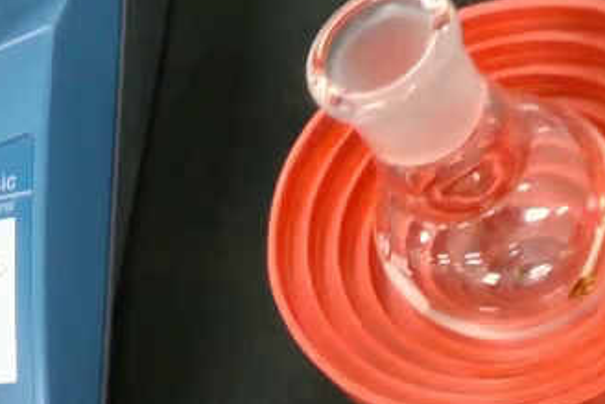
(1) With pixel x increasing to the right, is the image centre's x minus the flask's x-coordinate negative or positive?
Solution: negative
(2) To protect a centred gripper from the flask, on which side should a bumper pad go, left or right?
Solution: right
